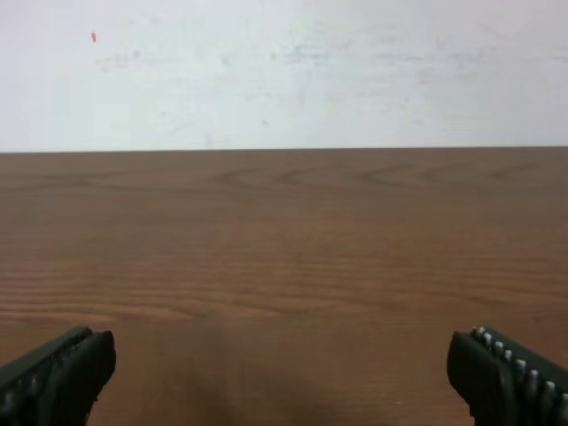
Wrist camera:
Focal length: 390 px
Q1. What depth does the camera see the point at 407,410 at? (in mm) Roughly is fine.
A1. 253 mm

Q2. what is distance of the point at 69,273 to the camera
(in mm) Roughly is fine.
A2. 360 mm

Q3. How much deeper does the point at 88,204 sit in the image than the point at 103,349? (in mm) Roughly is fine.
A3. 369 mm

